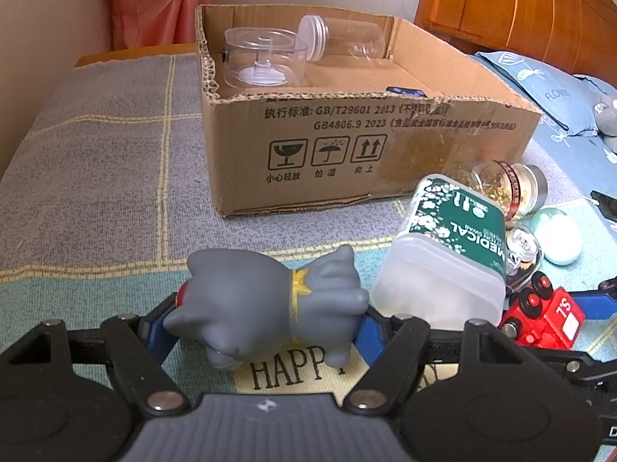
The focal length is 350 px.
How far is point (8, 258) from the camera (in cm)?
16.2
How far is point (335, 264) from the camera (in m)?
0.124
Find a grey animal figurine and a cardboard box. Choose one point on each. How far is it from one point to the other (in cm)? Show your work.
Grey animal figurine: at (243, 304), depth: about 11.5 cm
Cardboard box: at (338, 140), depth: about 17.6 cm
Gap in the image plane: about 8.4 cm
Depth gap = 17.6 - 11.5 = 6.1 cm
Total distance = sqrt(gap in the image plane^2 + depth gap^2) = sqrt(8.4^2 + 6.1^2) = 10.4 cm
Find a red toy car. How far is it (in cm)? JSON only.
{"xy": [542, 317], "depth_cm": 13.5}
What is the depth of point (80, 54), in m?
0.502
